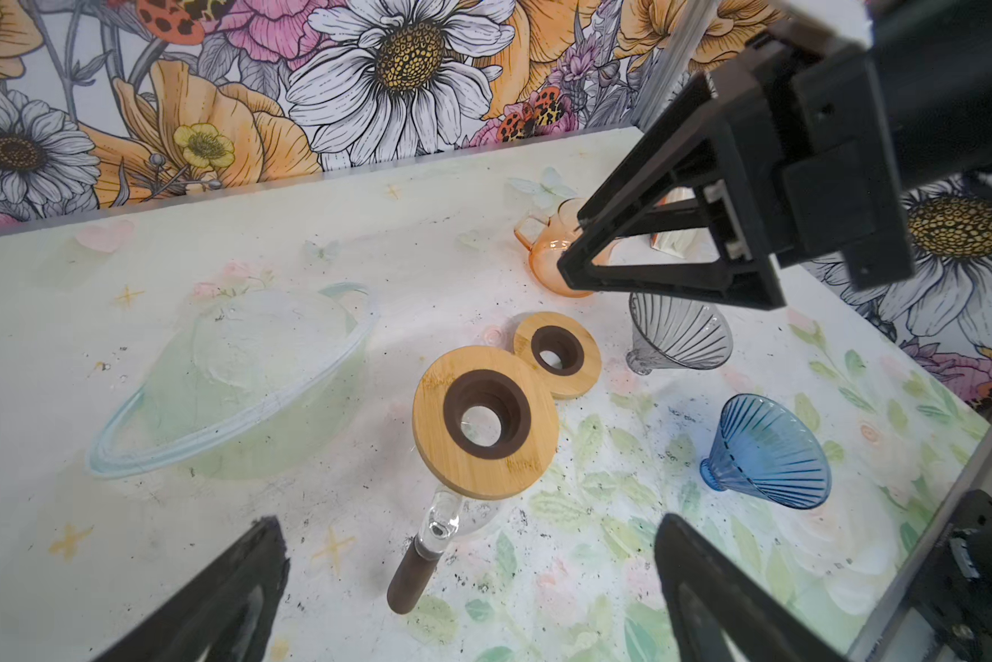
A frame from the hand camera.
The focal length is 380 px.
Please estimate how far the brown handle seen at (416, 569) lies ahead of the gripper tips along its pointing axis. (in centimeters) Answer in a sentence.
Along the gripper's pointing direction, the brown handle seen at (416, 569) lies ahead of the fingertips by 8.7 centimeters.

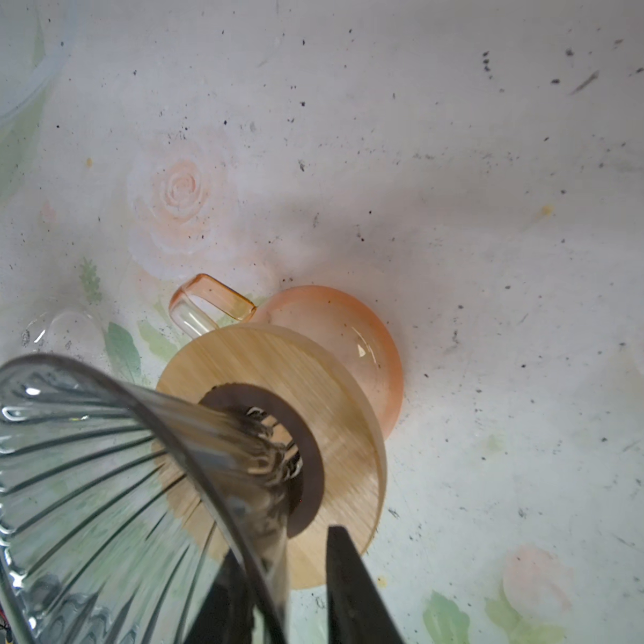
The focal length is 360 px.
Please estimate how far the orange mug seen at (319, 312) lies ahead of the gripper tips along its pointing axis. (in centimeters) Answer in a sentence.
Along the gripper's pointing direction, the orange mug seen at (319, 312) lies ahead of the fingertips by 13.8 centimeters.

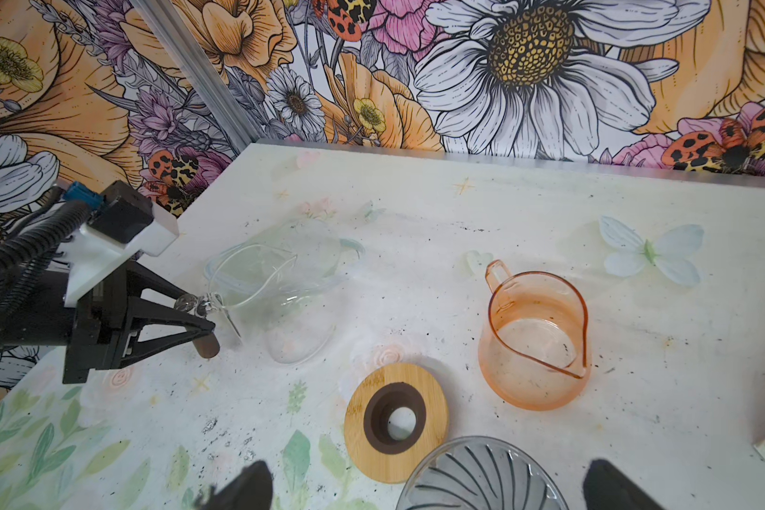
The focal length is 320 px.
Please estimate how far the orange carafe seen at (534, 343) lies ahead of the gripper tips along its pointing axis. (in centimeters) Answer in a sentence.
Along the gripper's pointing direction, the orange carafe seen at (534, 343) lies ahead of the fingertips by 20.9 centimeters.

